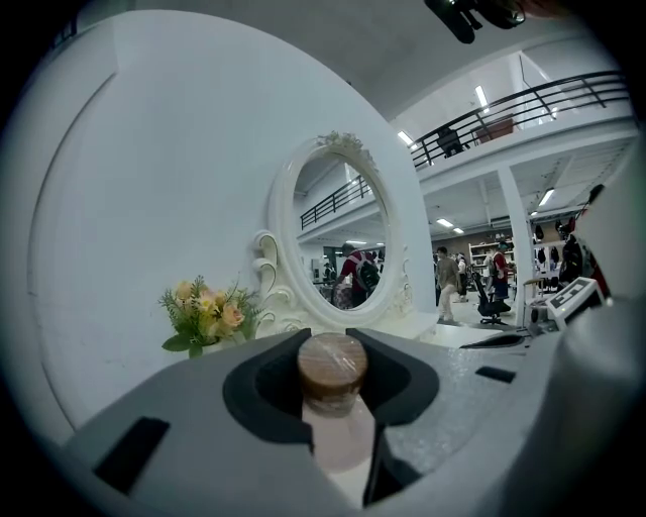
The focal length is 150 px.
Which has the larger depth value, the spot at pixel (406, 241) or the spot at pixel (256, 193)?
The spot at pixel (406, 241), I'd say.

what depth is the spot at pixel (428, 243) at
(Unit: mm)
893 millimetres.

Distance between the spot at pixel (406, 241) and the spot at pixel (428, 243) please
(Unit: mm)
I get 353 millimetres.

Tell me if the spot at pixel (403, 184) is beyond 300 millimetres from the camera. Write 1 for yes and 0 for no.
1

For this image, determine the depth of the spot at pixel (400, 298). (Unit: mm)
Estimated at 580 millimetres.

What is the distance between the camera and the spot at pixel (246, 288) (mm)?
It's roughly 315 millimetres from the lens.

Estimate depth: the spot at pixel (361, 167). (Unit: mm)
Maybe 567 millimetres.

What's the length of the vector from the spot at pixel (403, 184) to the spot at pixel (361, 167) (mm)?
About 375 millimetres.

